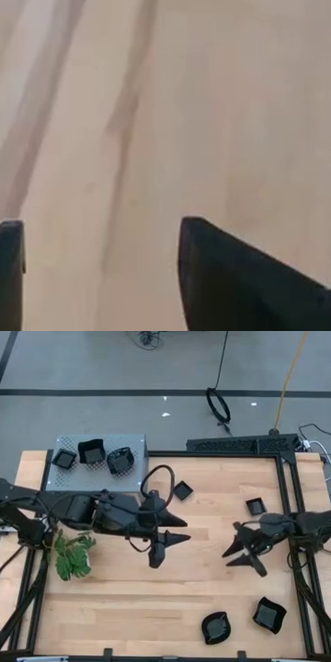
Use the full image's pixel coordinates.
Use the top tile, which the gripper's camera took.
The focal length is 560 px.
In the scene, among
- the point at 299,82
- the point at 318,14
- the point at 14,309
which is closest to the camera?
the point at 14,309

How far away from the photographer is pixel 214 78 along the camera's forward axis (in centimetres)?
29.2

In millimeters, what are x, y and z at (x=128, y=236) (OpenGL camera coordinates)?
(-17, -30, -244)

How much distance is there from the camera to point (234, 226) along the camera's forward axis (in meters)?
0.238

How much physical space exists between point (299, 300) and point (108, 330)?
156mm

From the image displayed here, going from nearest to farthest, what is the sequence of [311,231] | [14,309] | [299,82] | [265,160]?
1. [14,309]
2. [311,231]
3. [265,160]
4. [299,82]

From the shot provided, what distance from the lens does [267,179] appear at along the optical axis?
25.0 centimetres

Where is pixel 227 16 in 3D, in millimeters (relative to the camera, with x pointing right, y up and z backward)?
(32, 82, -320)

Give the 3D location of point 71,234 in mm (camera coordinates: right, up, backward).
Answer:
(-42, -31, -249)

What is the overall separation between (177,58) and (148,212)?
98 mm

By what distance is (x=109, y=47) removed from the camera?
1.064 ft

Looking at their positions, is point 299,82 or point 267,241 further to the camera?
point 299,82

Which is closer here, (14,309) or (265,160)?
(14,309)

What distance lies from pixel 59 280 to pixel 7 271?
0.162 metres

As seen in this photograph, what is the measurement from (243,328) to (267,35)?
0.243 m

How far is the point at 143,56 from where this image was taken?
314 millimetres

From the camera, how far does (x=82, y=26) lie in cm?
34.2

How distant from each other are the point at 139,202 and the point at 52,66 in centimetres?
11.5

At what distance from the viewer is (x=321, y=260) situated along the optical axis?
0.224 metres

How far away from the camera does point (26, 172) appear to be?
27.6cm

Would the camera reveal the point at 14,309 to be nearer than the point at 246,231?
Yes

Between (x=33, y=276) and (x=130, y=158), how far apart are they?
2.84 inches

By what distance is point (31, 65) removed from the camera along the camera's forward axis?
0.329 metres
